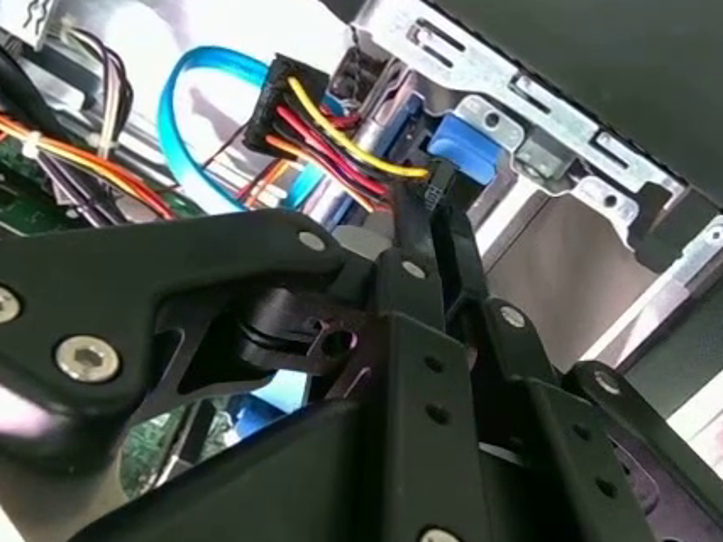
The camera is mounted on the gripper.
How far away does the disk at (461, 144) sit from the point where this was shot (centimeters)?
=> 15.6 centimeters
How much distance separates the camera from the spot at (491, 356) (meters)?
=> 0.116 meters
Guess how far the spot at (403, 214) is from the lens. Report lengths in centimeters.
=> 14.7 centimeters
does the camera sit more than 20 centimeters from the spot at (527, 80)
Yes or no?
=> no
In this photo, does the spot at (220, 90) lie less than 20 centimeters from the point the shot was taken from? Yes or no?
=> no
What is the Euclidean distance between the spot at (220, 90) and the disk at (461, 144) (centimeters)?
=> 19.1 centimeters
